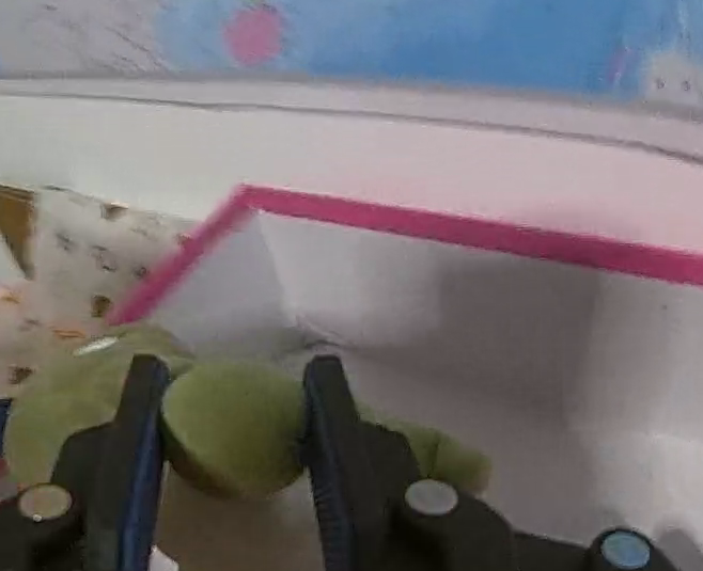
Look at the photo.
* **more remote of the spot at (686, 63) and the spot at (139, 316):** the spot at (139, 316)
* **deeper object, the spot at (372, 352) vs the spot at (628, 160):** the spot at (372, 352)
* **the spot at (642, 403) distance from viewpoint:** 10.3 inches
